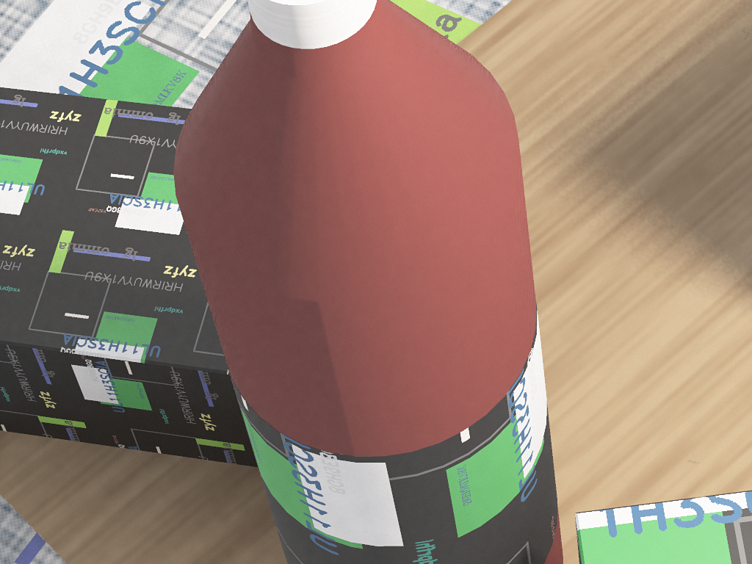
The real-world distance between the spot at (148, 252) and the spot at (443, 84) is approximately 0.248 metres.
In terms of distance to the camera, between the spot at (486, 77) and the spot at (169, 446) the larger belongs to the spot at (169, 446).
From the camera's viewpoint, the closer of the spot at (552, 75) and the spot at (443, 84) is the spot at (443, 84).
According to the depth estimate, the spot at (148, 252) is 0.851 metres from the camera.
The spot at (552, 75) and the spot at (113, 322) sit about 0.209 metres from each other.
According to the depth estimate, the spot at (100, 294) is 0.844 metres from the camera.
